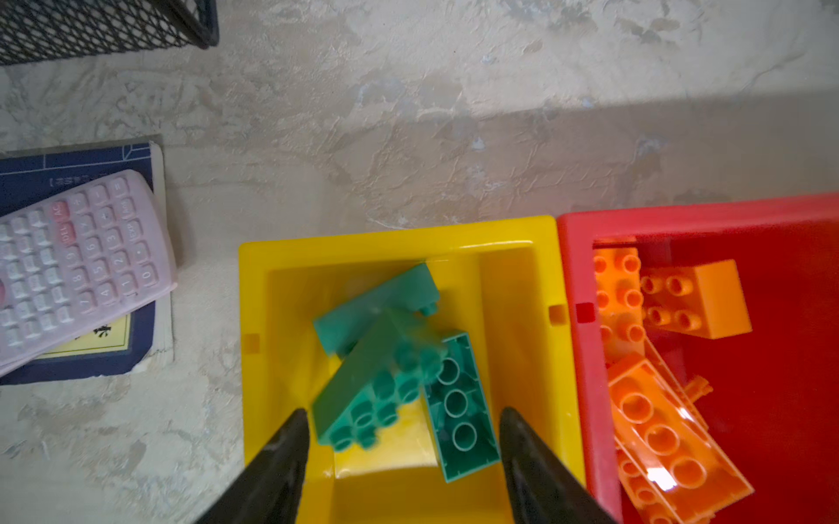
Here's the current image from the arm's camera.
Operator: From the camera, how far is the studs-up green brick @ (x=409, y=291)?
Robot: Roughly 0.150 m
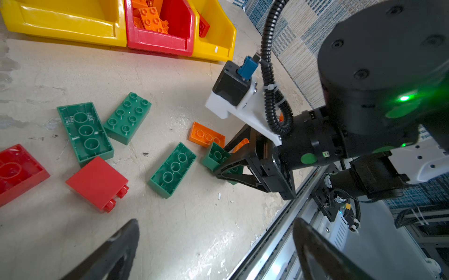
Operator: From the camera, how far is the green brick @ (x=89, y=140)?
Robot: Roughly 0.170 m
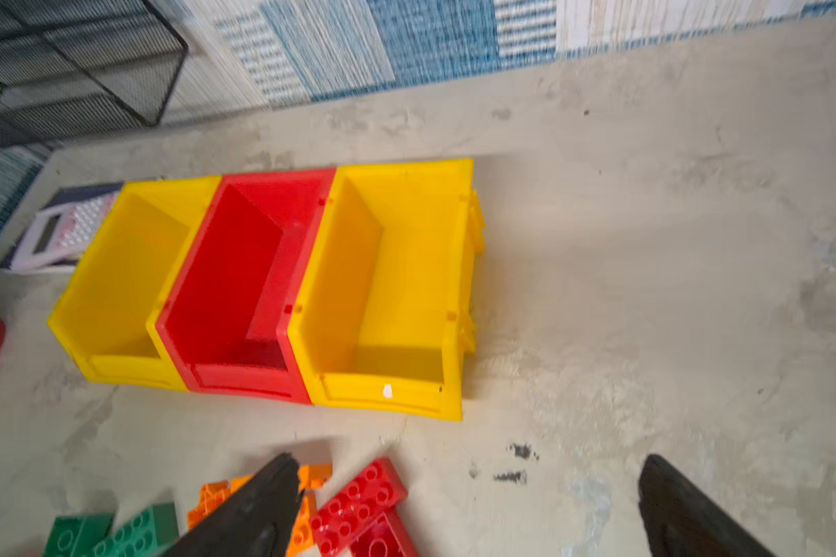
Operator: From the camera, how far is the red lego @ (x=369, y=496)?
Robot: Roughly 0.250 m
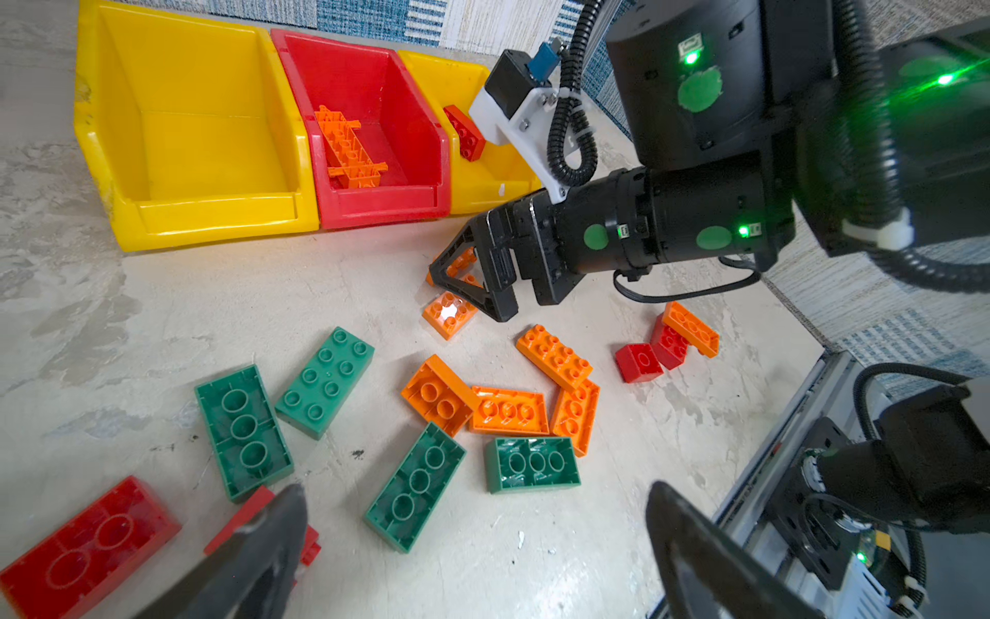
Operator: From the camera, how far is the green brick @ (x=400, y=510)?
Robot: Roughly 0.207 m
